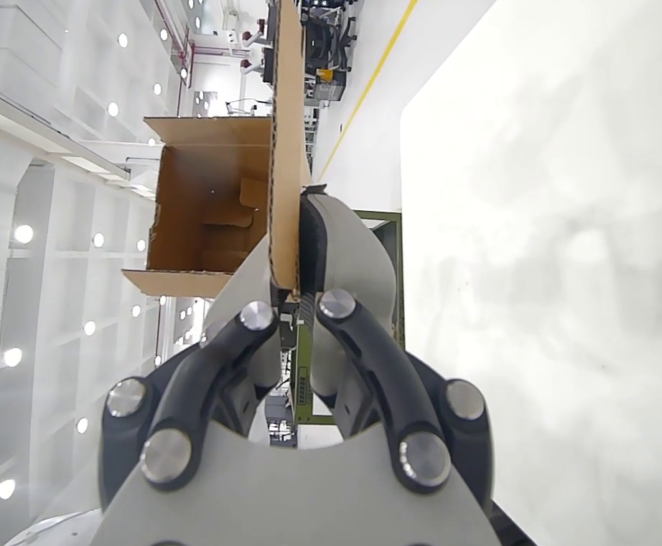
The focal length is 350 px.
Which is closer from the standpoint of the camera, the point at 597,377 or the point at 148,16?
the point at 597,377

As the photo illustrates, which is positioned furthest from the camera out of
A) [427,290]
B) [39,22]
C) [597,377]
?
[39,22]

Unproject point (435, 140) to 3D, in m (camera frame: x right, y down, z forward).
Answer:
(0.170, -0.217, 0.541)

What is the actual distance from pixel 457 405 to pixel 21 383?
5.261 metres

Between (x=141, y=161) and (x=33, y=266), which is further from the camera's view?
(x=141, y=161)

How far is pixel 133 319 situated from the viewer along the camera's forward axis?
18.884 feet

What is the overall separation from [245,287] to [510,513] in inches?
18.45

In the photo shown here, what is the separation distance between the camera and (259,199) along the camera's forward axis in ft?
0.668

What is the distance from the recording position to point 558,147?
31.7 cm

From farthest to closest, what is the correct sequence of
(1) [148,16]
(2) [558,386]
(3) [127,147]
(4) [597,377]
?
(1) [148,16] → (3) [127,147] → (2) [558,386] → (4) [597,377]

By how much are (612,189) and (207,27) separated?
7588 mm

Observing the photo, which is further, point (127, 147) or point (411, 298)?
point (127, 147)

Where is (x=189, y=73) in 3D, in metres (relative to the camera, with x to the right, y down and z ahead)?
(-2.757, -3.821, 5.885)

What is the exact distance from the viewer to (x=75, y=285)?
4469 mm

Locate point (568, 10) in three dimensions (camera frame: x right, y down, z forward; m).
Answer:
(0.229, -0.247, 0.284)

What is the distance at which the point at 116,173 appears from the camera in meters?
4.514

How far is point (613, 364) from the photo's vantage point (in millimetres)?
280

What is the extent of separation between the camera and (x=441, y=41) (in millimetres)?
1518

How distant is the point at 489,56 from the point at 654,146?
0.829ft

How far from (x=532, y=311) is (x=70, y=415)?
5737mm

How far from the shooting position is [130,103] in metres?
5.212

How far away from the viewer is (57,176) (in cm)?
401.8

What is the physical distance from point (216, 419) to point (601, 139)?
351 mm
